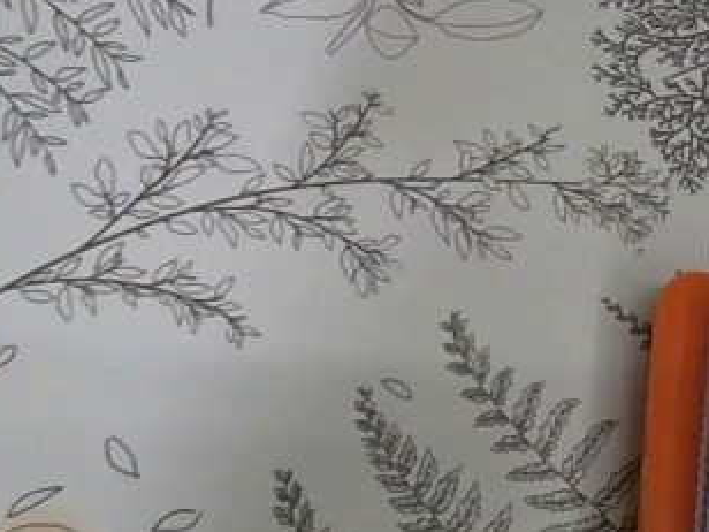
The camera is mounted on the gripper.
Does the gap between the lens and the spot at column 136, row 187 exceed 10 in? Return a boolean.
false

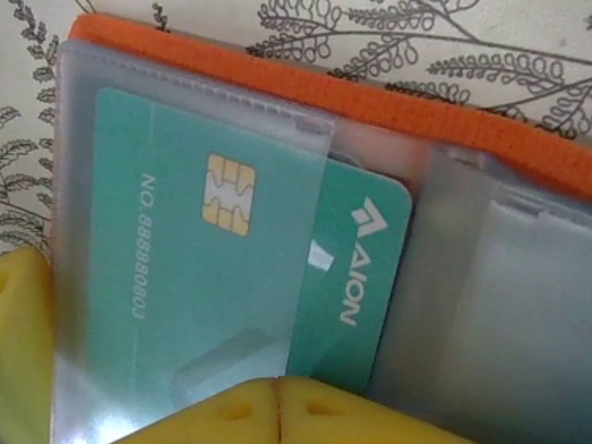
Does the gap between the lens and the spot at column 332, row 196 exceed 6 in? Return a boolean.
false

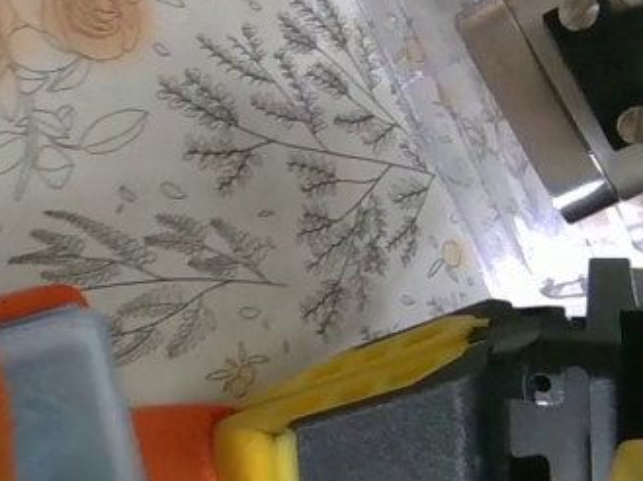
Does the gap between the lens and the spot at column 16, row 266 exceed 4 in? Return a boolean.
true

